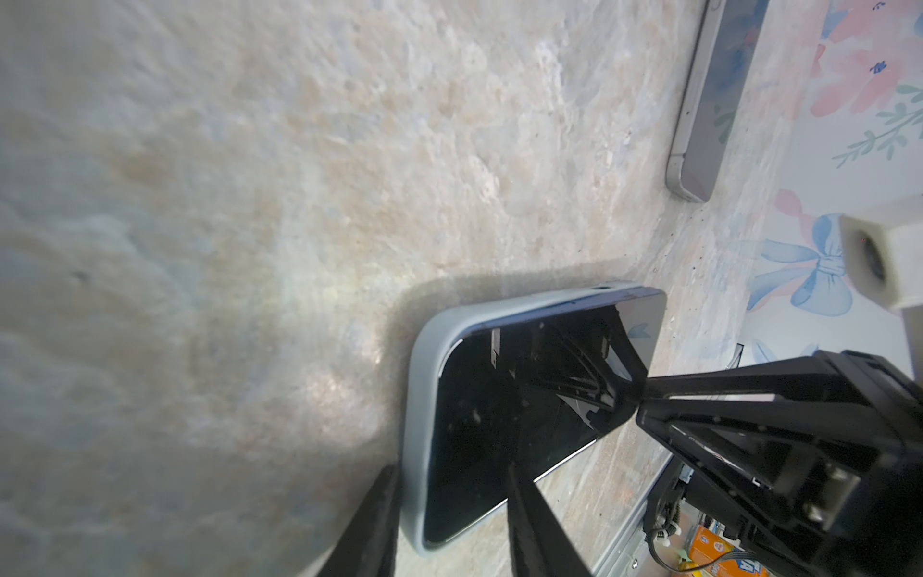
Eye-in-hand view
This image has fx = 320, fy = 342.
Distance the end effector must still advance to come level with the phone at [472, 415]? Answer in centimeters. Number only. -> 0.7
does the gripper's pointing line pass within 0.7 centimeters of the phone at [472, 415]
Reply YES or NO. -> NO
